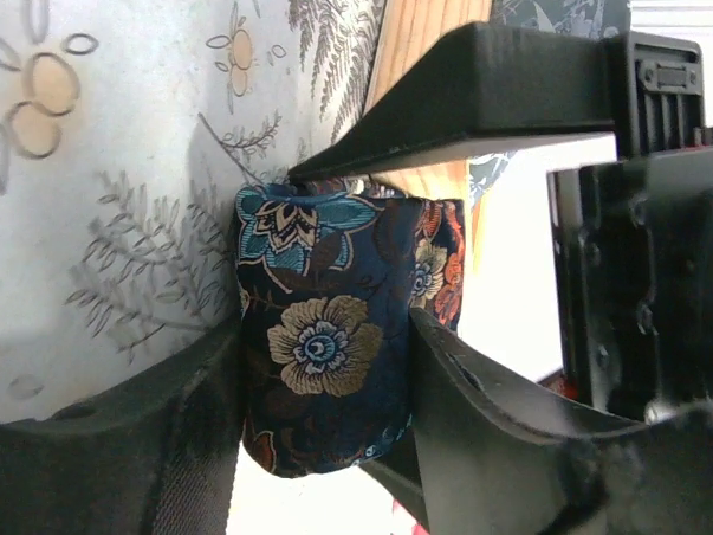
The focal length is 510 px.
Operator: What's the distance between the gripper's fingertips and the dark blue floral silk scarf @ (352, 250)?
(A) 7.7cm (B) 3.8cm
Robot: (B)
